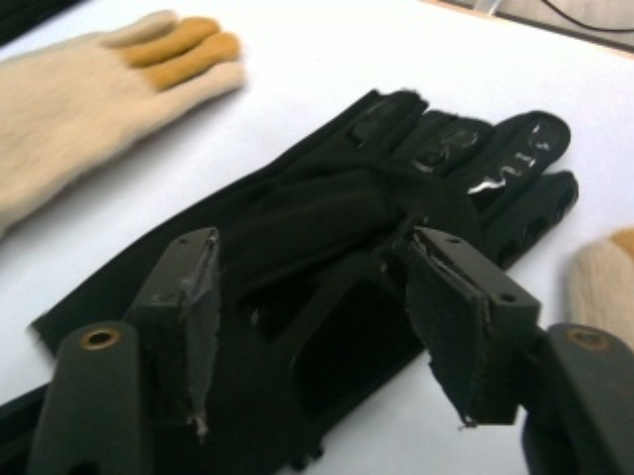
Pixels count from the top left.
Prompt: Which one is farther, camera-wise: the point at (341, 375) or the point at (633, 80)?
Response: point at (633, 80)

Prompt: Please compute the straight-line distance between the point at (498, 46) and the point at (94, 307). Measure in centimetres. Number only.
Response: 25.1

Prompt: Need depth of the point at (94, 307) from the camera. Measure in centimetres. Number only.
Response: 13.9

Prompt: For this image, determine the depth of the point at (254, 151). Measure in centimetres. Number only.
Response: 19.6

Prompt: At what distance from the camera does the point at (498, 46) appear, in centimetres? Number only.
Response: 25.5

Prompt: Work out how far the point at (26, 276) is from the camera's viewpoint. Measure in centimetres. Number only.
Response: 15.6

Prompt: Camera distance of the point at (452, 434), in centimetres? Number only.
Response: 14.0

